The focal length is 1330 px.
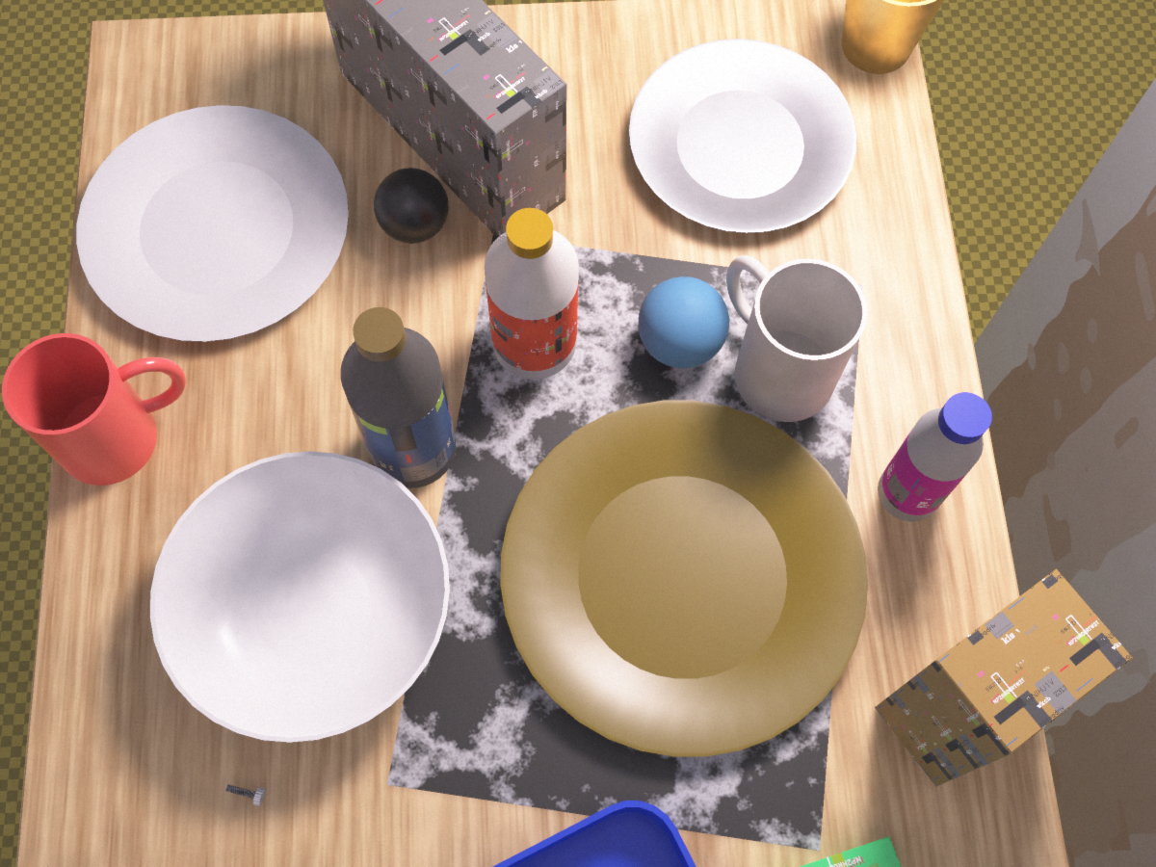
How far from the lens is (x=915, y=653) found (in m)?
0.923

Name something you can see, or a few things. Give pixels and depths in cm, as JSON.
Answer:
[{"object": "mug", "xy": [72, 392], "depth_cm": 96.1}, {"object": "plate", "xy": [684, 578], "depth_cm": 93.6}]

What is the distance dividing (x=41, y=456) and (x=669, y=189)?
3.809ft

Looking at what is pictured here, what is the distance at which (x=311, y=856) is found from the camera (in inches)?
34.25

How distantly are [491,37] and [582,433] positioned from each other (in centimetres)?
28.3

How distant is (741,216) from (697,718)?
0.387 meters

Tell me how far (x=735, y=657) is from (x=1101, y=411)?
0.728 m

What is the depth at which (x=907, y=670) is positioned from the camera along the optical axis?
3.015 ft

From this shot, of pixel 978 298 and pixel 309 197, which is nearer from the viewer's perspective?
pixel 309 197

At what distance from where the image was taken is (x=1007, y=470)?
5.745ft

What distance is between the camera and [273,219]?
1.036 metres

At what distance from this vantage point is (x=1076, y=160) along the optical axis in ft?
6.666

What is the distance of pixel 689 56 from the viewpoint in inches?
42.51

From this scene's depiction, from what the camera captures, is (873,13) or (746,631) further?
(873,13)

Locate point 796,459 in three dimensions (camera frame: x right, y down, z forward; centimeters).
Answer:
(15.6, 1.8, 95.7)

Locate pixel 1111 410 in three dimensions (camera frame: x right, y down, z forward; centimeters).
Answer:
(57.0, -2.4, 142.7)

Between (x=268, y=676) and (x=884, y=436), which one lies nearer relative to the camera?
(x=268, y=676)

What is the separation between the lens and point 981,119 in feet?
6.746
